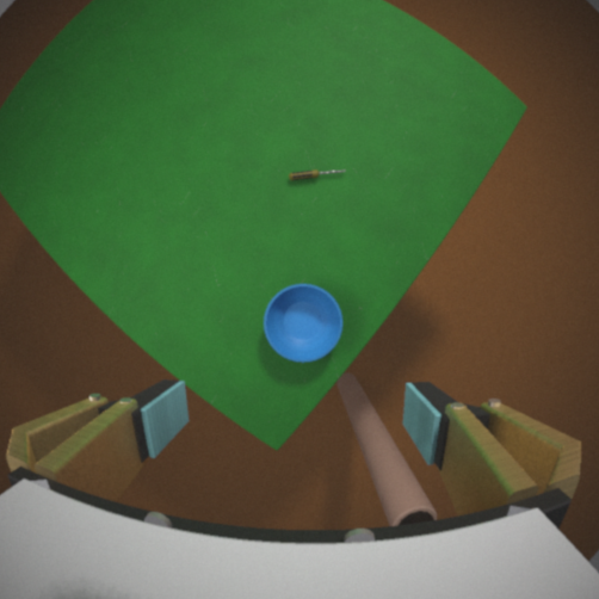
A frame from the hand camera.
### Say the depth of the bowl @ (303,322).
~17.5in

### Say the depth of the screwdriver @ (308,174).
~16.8in

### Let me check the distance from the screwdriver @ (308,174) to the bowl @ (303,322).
~8.4in

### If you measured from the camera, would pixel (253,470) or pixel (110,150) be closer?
pixel (110,150)

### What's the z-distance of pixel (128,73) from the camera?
~16.8in

